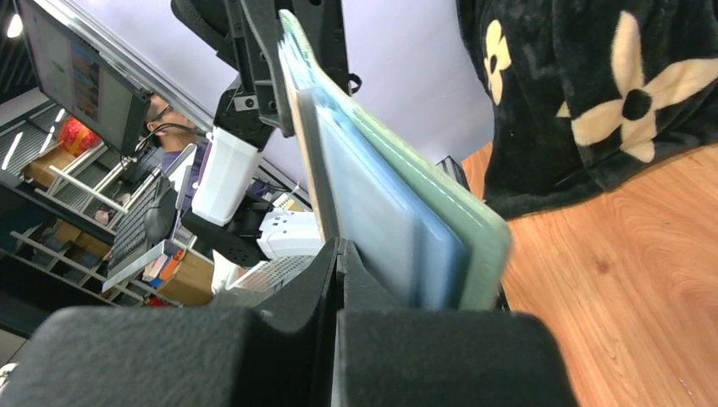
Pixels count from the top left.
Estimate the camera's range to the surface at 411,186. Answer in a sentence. In this image, the depth of the surface at 411,186 is roughly 0.101 metres.
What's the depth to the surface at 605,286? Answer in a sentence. The distance between the camera and the surface at 605,286 comes out to 0.387 metres.
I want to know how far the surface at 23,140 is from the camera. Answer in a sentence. Along the camera's viewing axis, the surface at 23,140 is 3.756 metres out.
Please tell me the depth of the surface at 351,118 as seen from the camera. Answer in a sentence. In this image, the depth of the surface at 351,118 is roughly 0.116 metres.
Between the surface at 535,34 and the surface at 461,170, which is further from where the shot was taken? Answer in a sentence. As for the surface at 461,170 and the surface at 535,34, the farther away is the surface at 461,170.
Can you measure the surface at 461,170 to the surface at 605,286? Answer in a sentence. The surface at 461,170 and the surface at 605,286 are 0.371 metres apart.
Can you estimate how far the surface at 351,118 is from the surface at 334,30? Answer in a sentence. As the crow flies, the surface at 334,30 to the surface at 351,118 is 0.141 metres.
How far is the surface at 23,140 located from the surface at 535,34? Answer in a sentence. The Euclidean distance from the surface at 23,140 to the surface at 535,34 measures 4.972 metres.
